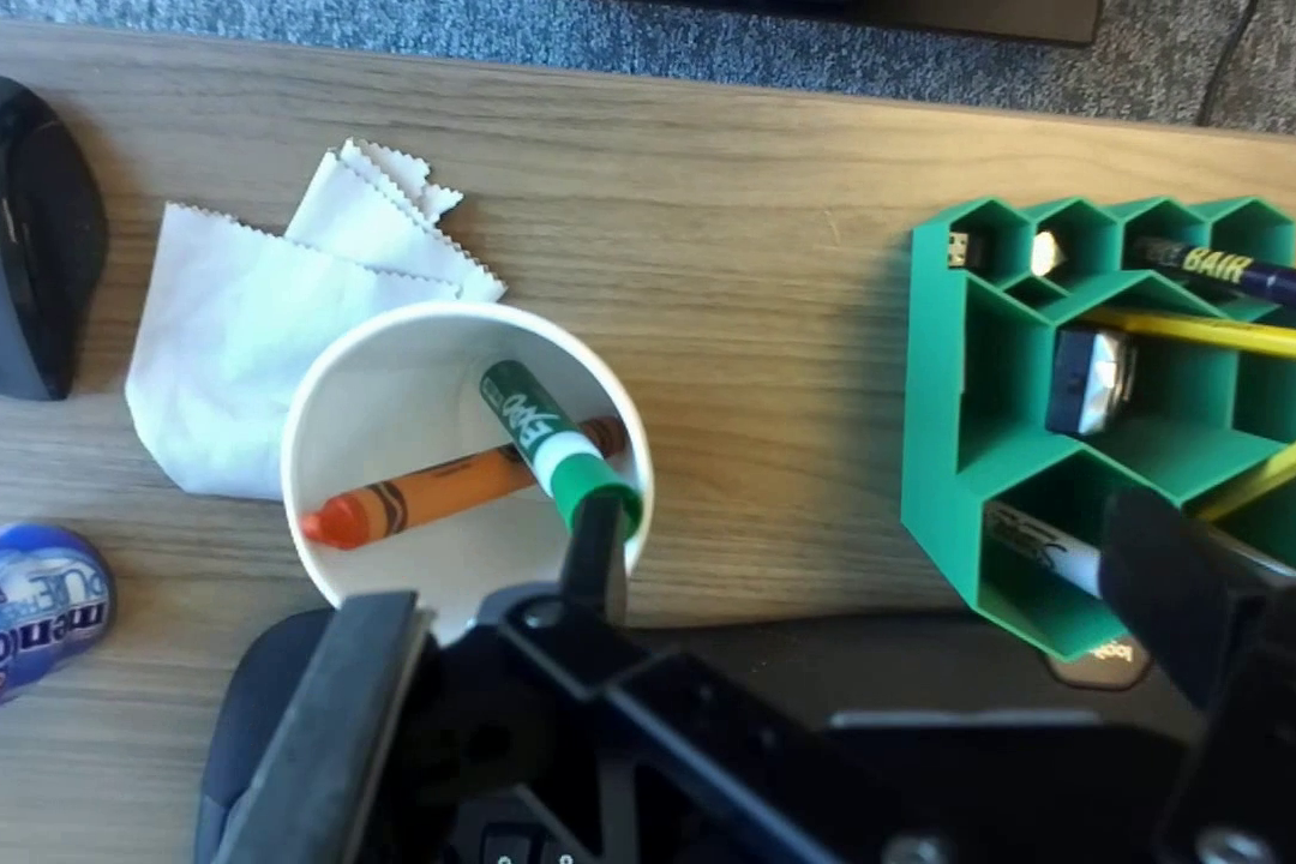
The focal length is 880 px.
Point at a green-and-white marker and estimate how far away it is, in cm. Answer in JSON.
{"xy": [562, 457], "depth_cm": 22.3}
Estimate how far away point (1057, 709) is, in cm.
30.6
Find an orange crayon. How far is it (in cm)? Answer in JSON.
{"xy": [391, 505], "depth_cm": 22.2}
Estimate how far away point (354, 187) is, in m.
0.300
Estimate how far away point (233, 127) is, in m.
0.304
